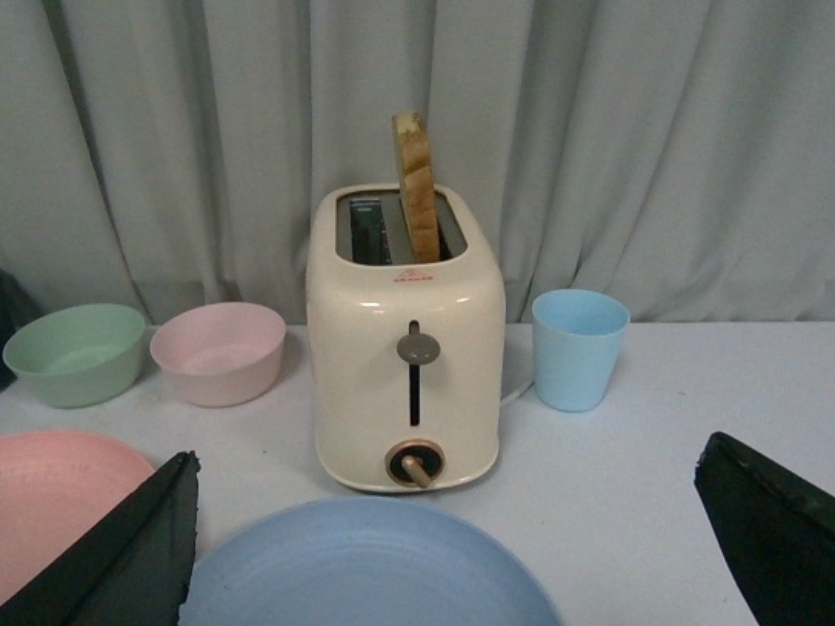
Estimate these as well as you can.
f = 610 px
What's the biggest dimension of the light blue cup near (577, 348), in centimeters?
10 cm

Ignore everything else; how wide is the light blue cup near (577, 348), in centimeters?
7 cm

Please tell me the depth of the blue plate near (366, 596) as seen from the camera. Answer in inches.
14 in

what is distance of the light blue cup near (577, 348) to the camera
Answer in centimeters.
47 cm

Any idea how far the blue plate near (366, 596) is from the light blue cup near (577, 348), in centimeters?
24 cm

